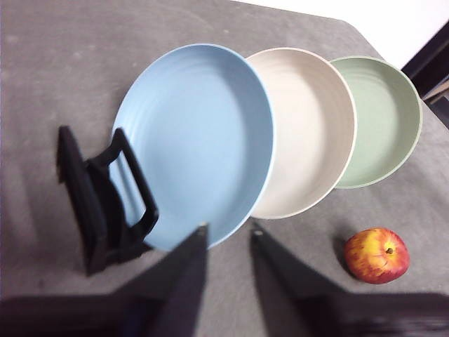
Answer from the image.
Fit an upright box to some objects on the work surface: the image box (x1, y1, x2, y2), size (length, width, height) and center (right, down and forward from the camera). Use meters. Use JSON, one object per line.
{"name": "black plate rack", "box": [57, 126, 159, 275], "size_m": [0.120, 0.059, 0.077], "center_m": [-0.120, 0.028, 0.322]}

